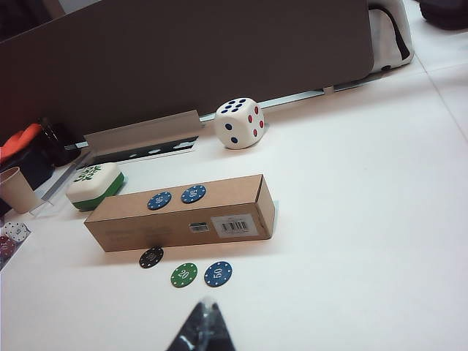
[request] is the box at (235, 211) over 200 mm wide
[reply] no
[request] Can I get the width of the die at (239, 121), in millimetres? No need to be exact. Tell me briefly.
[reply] Somewhere near 106 mm.
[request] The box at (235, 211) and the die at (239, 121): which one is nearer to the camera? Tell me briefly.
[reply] the box
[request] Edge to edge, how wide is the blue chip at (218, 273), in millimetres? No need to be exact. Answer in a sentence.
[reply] That'd be about 39 mm.
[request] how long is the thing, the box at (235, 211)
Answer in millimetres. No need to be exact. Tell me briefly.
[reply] Probably 300 mm.
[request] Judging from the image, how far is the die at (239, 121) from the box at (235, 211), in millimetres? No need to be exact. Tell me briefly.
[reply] Somewhere around 265 mm.
